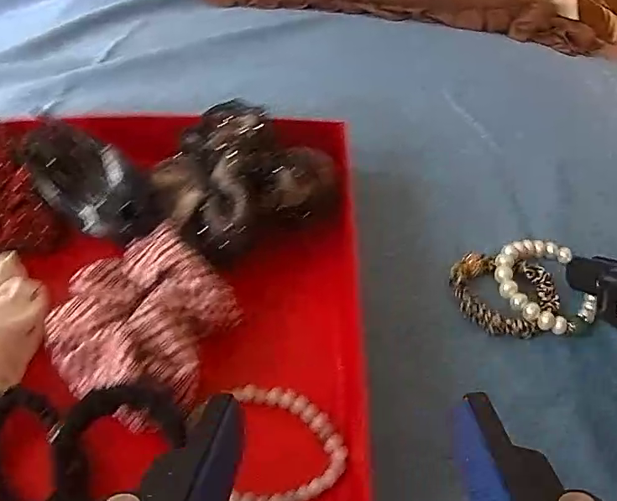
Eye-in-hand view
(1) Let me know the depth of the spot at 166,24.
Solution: 0.456 m
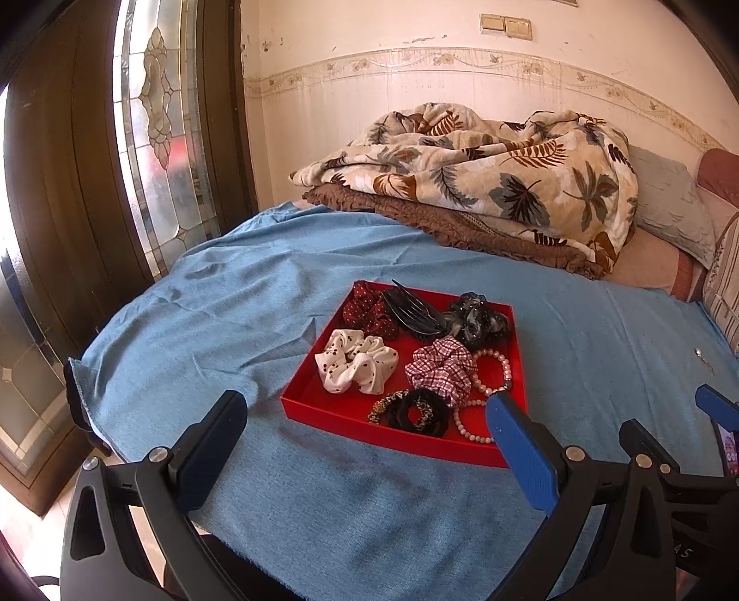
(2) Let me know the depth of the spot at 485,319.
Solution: 0.327 m
